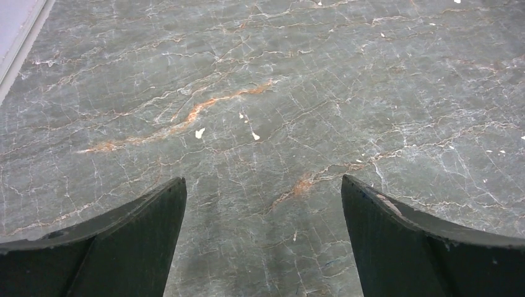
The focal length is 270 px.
[request] Quick one: fingertip distance to the small white scrap at [199, 132], in centimetres? Leave out the unit.
[reply] 10.0
